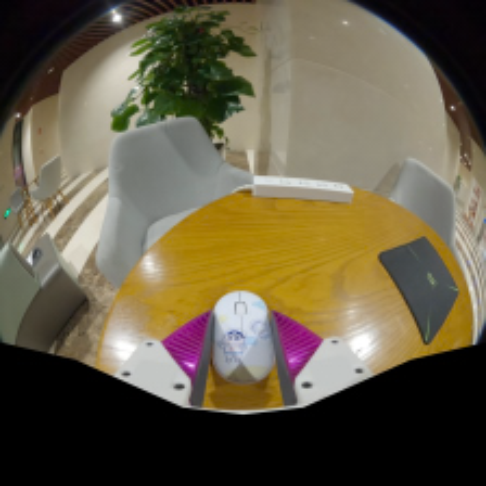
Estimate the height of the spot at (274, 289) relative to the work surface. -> Its height is 0.0 cm.
